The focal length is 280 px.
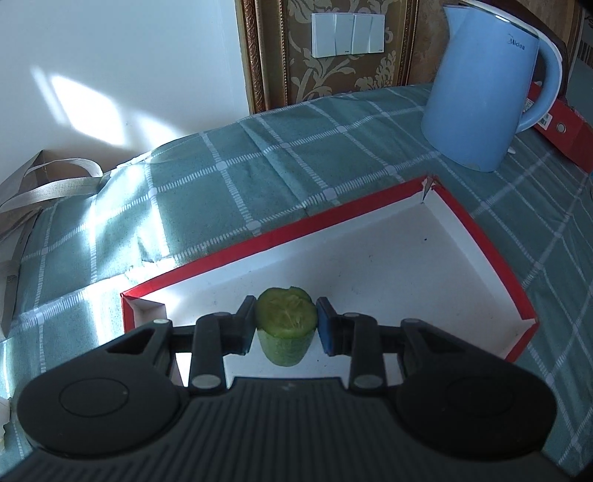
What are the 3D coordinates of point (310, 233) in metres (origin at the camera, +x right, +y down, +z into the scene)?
(0.020, -0.001, 0.239)

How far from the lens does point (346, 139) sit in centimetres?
35.7

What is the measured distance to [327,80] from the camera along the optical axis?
481 mm

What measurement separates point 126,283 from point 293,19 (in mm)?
453

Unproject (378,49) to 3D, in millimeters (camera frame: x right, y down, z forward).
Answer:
(187, -383, 453)

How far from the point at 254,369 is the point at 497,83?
406 millimetres

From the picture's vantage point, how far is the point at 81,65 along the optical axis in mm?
305

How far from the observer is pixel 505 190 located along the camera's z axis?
0.298 meters

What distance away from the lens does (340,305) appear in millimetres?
216

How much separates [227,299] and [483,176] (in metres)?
0.366

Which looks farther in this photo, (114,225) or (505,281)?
(114,225)

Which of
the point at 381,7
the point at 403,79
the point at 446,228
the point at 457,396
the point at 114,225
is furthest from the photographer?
the point at 403,79

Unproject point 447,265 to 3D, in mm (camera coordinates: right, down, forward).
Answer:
(153, 29, 231)

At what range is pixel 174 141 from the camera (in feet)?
1.262

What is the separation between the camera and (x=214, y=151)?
342 mm

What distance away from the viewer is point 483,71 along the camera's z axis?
0.229 m

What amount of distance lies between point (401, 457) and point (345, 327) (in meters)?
0.064

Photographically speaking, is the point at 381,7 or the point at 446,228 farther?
the point at 381,7

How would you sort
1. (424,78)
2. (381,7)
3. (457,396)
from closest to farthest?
(457,396)
(381,7)
(424,78)

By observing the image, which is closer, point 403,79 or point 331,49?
point 331,49

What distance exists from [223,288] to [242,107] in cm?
38.0

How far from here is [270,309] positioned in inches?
5.06

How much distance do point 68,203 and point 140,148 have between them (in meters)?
0.231
